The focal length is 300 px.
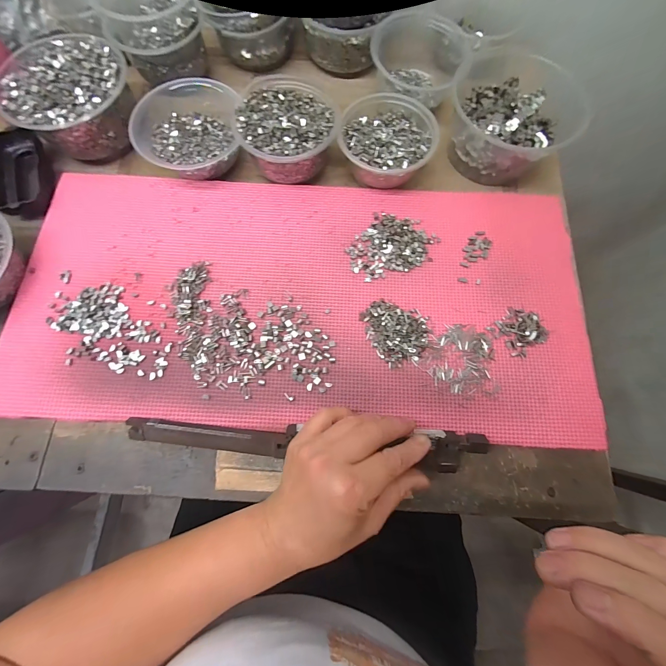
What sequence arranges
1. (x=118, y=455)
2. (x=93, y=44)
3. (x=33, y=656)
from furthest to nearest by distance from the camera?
(x=93, y=44) > (x=118, y=455) > (x=33, y=656)

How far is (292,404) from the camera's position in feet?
0.924

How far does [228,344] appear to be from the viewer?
0.959ft

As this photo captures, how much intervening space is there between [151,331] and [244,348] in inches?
3.68

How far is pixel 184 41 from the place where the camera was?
1.146 feet

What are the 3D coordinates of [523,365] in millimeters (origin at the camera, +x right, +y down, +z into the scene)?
(183, 32, 295)

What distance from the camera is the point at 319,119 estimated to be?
1.034 feet

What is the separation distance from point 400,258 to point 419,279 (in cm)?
3.0

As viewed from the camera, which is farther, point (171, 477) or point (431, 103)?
point (431, 103)

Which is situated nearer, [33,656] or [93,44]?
[33,656]

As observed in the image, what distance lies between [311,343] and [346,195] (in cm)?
18.0

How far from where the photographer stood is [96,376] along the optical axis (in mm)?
280

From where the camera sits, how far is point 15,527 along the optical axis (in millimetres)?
542

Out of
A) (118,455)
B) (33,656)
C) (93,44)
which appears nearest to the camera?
(33,656)

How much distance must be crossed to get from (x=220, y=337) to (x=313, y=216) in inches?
6.58

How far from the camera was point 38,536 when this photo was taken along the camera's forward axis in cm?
84.3

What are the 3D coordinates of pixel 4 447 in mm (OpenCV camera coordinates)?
(-302, 106, 276)

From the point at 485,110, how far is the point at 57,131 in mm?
468

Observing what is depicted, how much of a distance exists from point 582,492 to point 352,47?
55.1 cm

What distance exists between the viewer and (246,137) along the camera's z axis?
1.015 feet

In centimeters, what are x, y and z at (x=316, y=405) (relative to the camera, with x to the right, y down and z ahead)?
(-1.6, 6.7, 28.3)

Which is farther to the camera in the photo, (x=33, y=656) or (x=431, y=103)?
(x=431, y=103)

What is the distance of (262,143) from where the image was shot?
31.2cm
